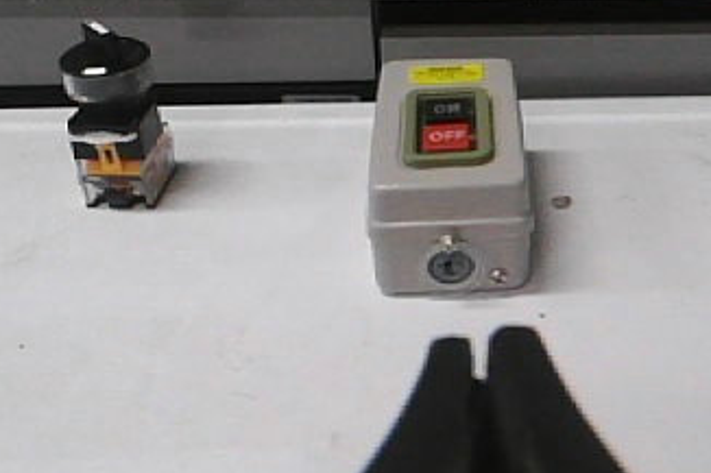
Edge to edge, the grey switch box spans two inches.
